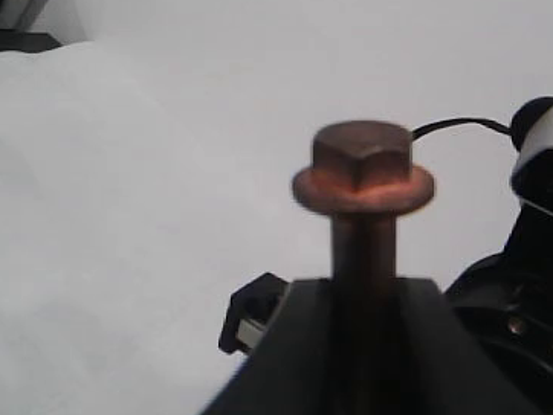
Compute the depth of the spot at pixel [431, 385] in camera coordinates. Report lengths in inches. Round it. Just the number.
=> 3
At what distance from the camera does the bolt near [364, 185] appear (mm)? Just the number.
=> 94
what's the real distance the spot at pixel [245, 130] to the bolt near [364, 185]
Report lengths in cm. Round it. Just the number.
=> 71
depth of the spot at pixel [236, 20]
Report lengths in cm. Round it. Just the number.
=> 78
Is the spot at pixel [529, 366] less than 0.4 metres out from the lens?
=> Yes
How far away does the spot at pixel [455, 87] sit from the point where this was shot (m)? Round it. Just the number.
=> 0.71
